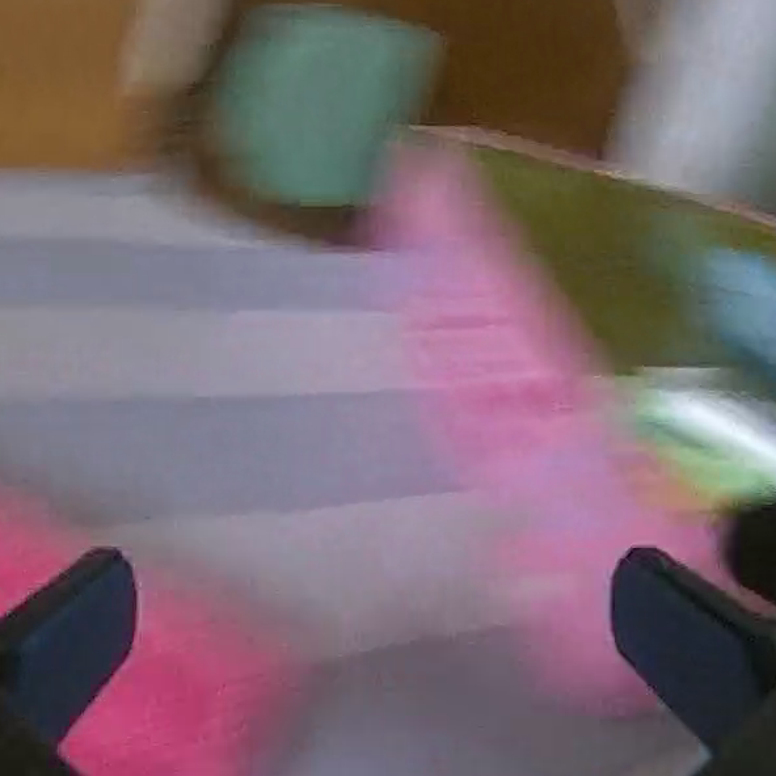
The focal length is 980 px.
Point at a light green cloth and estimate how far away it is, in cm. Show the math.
Pixel: (315, 89)
Edges: (292, 206), (343, 7)
Apparent span = √((343 − 292)² + (206 − 7)²) = 205 px
True span ≈ 12.7 cm
Depth = focal length × true span ÷ apparent span = 980 × 12.7 ÷ 205 = 60.7 cm
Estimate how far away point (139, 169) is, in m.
0.57
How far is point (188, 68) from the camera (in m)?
0.54
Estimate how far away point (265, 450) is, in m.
0.36
